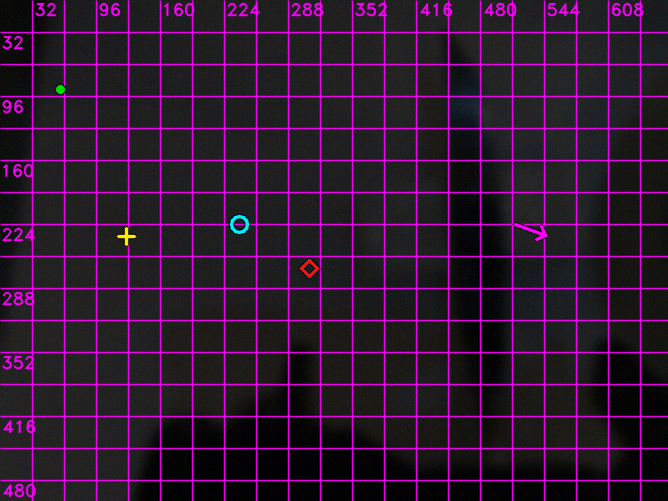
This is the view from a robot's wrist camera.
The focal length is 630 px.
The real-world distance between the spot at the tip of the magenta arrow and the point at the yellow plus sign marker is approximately 15.0 cm.
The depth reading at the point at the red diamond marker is 23.0 cm.
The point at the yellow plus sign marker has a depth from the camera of 23.8 cm.
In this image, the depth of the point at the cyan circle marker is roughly 23.4 cm.
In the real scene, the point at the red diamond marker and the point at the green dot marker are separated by 11.8 cm, point to point.
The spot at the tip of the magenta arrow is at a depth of 20.8 cm.
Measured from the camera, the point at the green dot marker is 24.3 cm away.
